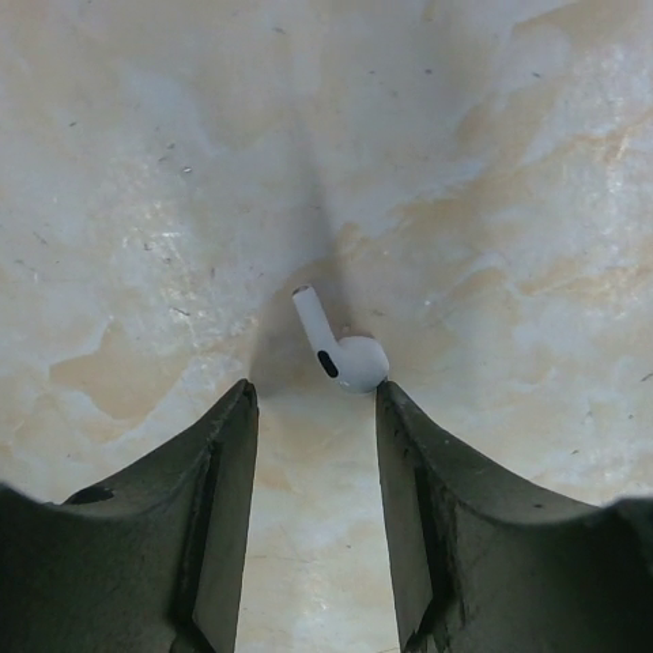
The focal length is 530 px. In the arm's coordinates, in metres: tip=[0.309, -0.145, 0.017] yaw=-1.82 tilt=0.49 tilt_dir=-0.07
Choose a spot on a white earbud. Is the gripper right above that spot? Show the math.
White earbud: pixel (354, 361)
Where the gripper would land: (319, 389)
Error right in the image ≈ 0.011 m
Error up in the image ≈ 0.011 m
Image right, in the arm's axes = (cos(yaw), sin(yaw)) = (cos(-1.82), sin(-1.82)) = (-0.247, -0.969)
Image up, in the arm's axes = (-sin(yaw), cos(yaw)) = (0.969, -0.247)
Move = error right × image right + error up × image up = 0.011 × (-0.247, -0.969) + 0.011 × (0.969, -0.247) = (0.008, -0.013) m
Target = tip + move = (0.309, -0.145) + (0.008, -0.013) = (0.317, -0.158) m
Length of the move = √(0.008² + (-0.013)²) = 0.015 m
Lined up (within 0.02 m)? 0.015 < 0.02, so yes
